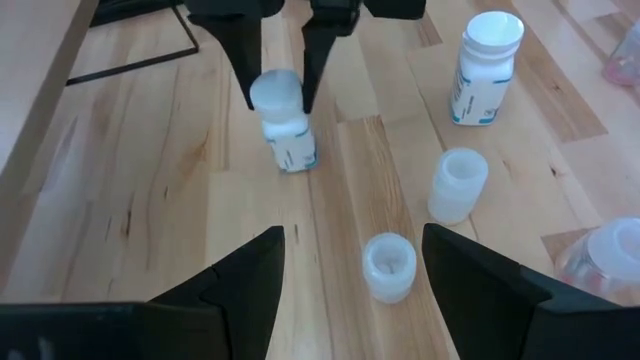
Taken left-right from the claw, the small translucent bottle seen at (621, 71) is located 0.25 m to the right.
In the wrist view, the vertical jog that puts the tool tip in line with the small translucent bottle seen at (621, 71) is 0.05 m up.
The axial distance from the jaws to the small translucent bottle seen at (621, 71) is 0.20 m.
